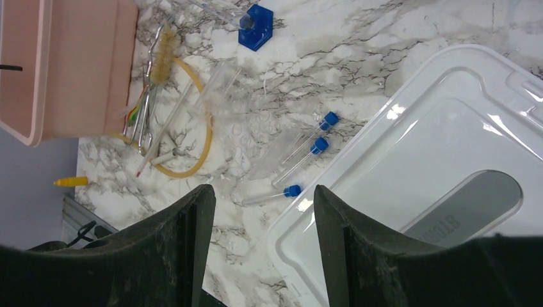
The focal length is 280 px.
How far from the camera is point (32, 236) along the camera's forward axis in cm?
67.1

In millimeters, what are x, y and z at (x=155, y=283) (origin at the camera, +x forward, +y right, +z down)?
(76, -32, 35)

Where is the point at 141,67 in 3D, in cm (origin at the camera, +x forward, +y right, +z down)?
(49.8, -23.7, -15.9)

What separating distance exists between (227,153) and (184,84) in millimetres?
140

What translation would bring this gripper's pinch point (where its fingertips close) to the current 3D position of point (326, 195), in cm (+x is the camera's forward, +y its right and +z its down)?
(-2.7, 2.9, -0.1)

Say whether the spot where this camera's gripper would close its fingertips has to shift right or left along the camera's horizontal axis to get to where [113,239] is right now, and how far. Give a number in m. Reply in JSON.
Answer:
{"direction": "left", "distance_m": 0.040}

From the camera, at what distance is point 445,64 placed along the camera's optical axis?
9.02 inches

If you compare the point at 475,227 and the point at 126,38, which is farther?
the point at 126,38

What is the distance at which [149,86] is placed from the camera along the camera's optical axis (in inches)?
18.31

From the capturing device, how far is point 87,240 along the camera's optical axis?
0.575 metres

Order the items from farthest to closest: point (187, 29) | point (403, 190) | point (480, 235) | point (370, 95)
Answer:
point (187, 29)
point (370, 95)
point (403, 190)
point (480, 235)

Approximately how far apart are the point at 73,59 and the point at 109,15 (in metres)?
0.102

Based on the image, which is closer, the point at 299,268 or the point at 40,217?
the point at 299,268

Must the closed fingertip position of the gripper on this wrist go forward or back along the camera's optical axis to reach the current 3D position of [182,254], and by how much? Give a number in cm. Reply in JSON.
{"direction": "back", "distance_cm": 5.2}

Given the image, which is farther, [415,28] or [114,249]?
[415,28]

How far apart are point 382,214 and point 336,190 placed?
5.2 cm

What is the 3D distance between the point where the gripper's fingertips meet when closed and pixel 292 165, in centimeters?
17.4

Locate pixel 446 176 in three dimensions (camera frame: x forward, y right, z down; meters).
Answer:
(0.224, 0.141, 0.018)

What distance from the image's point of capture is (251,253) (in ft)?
1.177

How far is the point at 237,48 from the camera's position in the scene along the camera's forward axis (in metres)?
0.367

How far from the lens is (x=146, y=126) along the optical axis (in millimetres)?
487

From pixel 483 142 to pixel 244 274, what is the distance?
30.4 cm

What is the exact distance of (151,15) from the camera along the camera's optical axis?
48.0 cm

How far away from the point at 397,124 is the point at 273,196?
0.162 metres

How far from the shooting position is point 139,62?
504 millimetres

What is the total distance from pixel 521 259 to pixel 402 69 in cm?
25.8

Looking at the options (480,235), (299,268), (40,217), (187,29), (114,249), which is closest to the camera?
(114,249)
